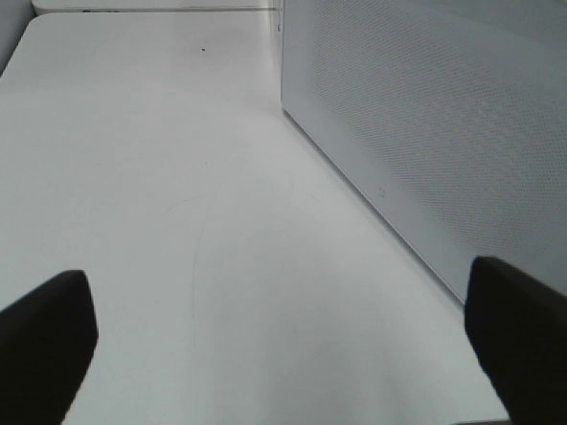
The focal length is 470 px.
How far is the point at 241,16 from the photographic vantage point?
0.681m

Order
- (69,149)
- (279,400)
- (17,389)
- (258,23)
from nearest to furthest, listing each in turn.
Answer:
(17,389) < (279,400) < (69,149) < (258,23)

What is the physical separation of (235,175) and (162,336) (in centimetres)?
17.8

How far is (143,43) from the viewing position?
633 mm

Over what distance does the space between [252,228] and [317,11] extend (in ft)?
0.662

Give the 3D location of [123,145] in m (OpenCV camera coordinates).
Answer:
(-0.172, -0.073, 0.507)

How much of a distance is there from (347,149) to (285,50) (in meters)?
0.126

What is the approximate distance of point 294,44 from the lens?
18.27 inches

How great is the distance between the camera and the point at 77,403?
338mm

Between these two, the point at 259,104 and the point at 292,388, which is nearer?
the point at 292,388

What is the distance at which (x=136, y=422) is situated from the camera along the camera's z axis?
1.086 feet

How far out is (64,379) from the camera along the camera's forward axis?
109 mm

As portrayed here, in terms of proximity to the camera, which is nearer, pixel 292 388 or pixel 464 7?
pixel 464 7

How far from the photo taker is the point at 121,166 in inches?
19.17

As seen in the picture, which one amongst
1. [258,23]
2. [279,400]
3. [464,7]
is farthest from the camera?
[258,23]

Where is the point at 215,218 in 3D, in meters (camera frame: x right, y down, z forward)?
(-0.064, 0.006, 0.445)

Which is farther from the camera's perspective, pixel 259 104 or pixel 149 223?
pixel 259 104

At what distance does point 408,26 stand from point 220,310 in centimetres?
25.6

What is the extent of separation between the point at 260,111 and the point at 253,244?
189 mm

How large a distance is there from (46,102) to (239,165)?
250mm

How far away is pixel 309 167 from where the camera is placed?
19.31 inches

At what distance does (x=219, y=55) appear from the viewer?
61.8 centimetres

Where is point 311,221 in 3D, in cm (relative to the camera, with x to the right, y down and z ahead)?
(2.7, 0.9, 44.5)
